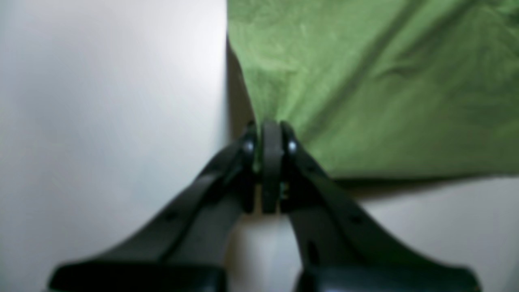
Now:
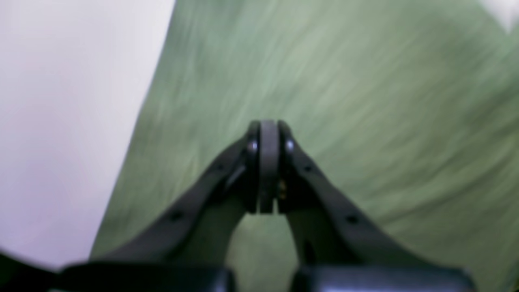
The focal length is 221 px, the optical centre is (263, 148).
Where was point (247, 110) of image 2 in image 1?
hidden
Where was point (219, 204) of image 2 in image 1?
on the gripper
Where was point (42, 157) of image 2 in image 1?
[31, 272]
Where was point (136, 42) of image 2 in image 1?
[104, 151]
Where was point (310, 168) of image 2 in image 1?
on the gripper
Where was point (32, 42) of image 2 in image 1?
[10, 170]
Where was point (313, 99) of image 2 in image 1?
hidden
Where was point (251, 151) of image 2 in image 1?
on the gripper
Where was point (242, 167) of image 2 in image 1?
on the gripper
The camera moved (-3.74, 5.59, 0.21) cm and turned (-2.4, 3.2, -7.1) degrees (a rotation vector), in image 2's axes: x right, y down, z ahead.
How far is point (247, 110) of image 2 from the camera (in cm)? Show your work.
Match in image 1: hidden, so can't triangulate
Depth ≈ 18.5 cm
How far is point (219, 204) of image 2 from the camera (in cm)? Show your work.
Match in image 1: it moves with the camera, so can't triangulate
Depth ≈ 7.5 cm
